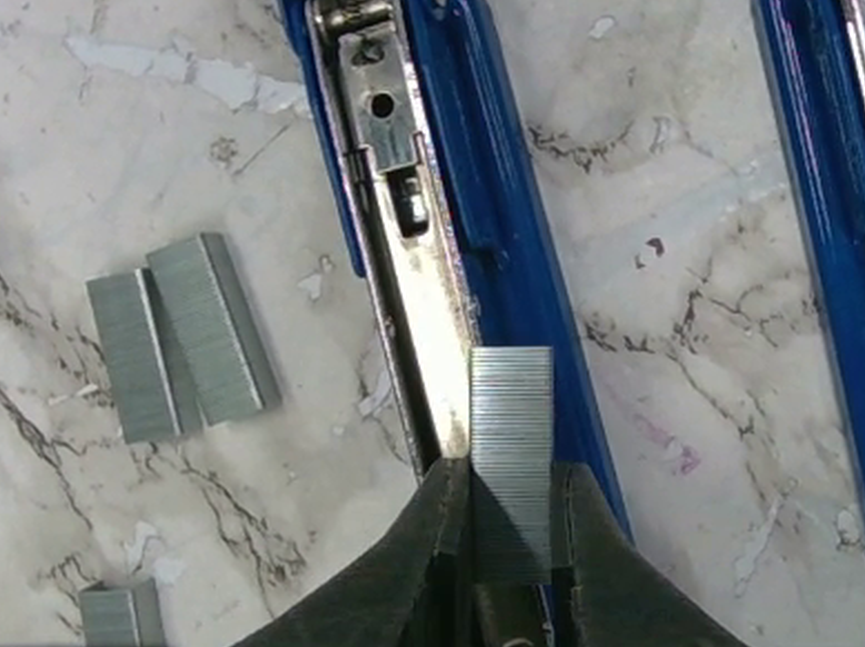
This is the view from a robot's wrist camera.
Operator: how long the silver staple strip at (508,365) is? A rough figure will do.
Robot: 0.03 m
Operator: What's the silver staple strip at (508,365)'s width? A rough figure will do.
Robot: 0.01 m
